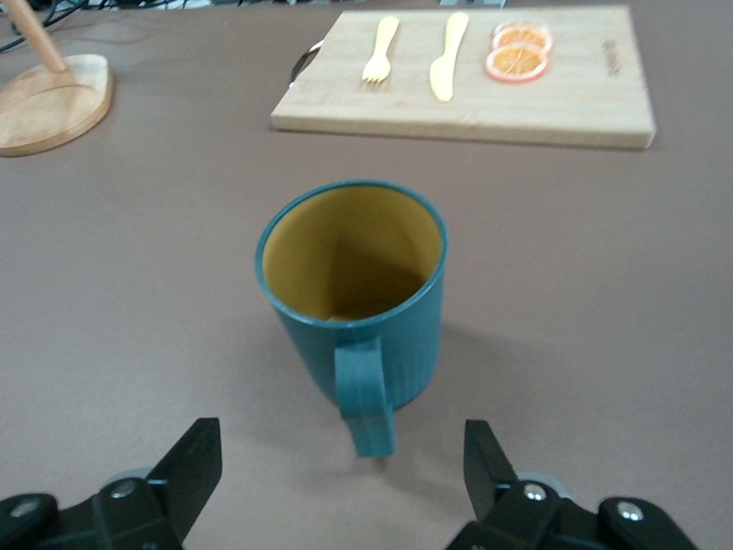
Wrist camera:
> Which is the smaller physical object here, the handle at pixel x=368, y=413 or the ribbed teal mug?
the handle
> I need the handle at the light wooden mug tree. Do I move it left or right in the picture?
left
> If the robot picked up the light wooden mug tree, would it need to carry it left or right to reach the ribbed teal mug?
right
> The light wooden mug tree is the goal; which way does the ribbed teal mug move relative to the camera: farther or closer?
farther
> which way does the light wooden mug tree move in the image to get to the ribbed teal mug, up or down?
down
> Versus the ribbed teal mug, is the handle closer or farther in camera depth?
closer
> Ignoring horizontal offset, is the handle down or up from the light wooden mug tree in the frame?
down
